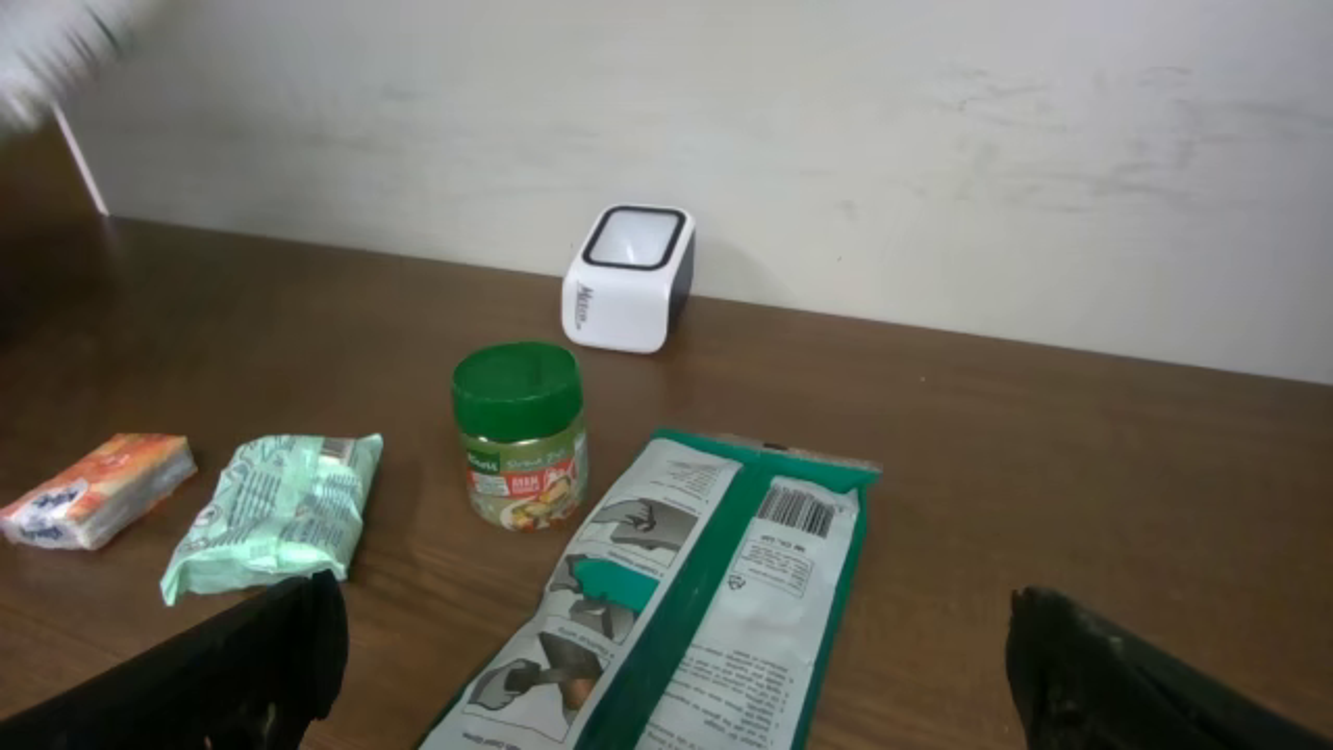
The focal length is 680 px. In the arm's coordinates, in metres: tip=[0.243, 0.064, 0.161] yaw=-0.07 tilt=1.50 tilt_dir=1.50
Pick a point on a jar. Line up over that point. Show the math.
Jar: at (515, 382)
Spot straight below the gripper: below the image
Gap right in the image: about -0.075 m
Gap up in the image: about 0.227 m
Image right, in the arm's axes = (cos(yaw), sin(yaw)) = (cos(-0.07), sin(-0.07)) = (0.998, -0.070)
Image up, in the arm's axes = (-sin(yaw), cos(yaw)) = (0.070, 0.998)
Move = gap right * image right + gap up * image up = -0.075 * (0.998, -0.070) + 0.227 * (0.070, 0.998) = (-0.059, 0.232) m
New position = tip + move = (0.243, 0.064) + (-0.059, 0.232) = (0.184, 0.296) m
Length of the move = sqrt((-0.059)^2 + 0.232^2) = 0.239 m
Lined up already (within 0.02 m)? 0.239 >= 0.02, so no
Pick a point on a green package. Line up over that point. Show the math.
Green package: at (275, 530)
Spot straight below the gripper: below the image
Gap right in the image: about -0.185 m
Gap up in the image: about 0.175 m
Image right, in the arm's axes = (cos(yaw), sin(yaw)) = (cos(-0.07), sin(-0.07)) = (0.998, -0.070)
Image up, in the arm's axes = (-sin(yaw), cos(yaw)) = (0.070, 0.998)
Move = gap right * image right + gap up * image up = -0.185 * (0.998, -0.070) + 0.175 * (0.070, 0.998) = (-0.172, 0.188) m
New position = tip + move = (0.243, 0.064) + (-0.172, 0.188) = (0.071, 0.252) m
Length of the move = sqrt((-0.172)^2 + 0.188^2) = 0.255 m
Lined up already (within 0.02 m)? 0.255 >= 0.02, so no
